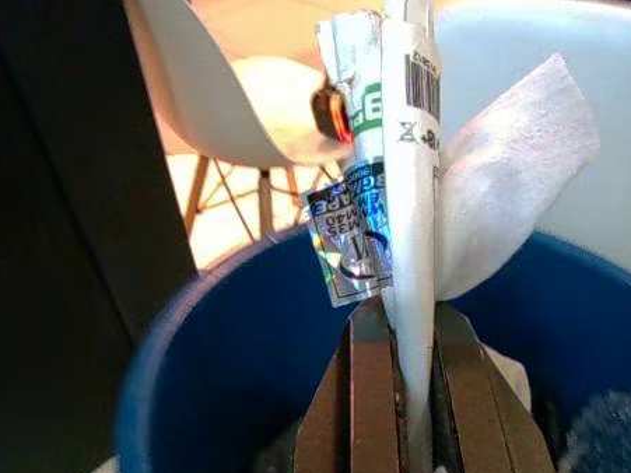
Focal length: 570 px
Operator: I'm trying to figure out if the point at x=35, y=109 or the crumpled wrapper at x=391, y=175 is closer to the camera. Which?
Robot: The crumpled wrapper at x=391, y=175.
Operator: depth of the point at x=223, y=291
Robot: About 332 millimetres.
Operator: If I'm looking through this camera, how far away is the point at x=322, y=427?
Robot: About 74 millimetres.
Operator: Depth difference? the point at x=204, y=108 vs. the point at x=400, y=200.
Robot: About 710 millimetres.
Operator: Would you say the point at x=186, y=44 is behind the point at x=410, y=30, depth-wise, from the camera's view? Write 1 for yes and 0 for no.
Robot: 1
